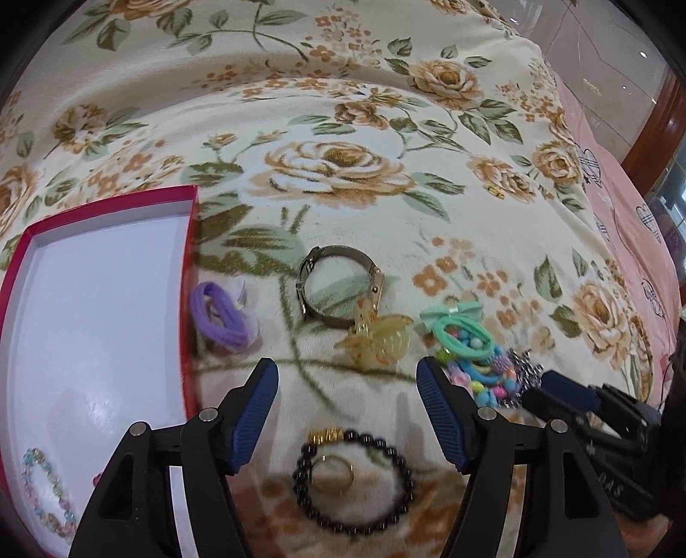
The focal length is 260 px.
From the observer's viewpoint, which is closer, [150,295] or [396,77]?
[150,295]

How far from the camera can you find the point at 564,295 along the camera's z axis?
0.732 feet

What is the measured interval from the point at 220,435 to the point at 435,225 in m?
0.226

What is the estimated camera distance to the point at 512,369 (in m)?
0.156

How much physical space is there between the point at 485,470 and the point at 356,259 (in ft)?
0.524

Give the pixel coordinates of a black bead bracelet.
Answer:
(405,472)

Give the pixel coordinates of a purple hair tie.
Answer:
(223,318)

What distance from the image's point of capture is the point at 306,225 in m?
0.199

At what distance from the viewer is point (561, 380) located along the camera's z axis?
147 millimetres

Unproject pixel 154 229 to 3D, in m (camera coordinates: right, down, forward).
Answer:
(-0.156, -0.052, 0.168)

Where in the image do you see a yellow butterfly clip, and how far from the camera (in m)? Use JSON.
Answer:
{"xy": [373, 339], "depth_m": 0.133}

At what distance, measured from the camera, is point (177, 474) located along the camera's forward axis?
9.5cm

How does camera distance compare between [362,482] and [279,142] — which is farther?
[279,142]

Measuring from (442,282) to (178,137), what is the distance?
32.9 cm

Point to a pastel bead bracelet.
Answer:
[47,494]

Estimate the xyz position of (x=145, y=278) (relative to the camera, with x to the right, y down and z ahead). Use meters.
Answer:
(-0.143, -0.011, 0.147)

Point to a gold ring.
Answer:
(332,474)

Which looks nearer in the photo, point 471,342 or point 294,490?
point 294,490

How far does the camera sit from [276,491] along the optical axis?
10.4 centimetres

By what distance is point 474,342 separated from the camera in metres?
0.160

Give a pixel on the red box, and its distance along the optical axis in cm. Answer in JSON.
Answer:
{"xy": [187, 266], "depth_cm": 13.9}

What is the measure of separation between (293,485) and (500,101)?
723mm

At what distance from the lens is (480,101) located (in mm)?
414
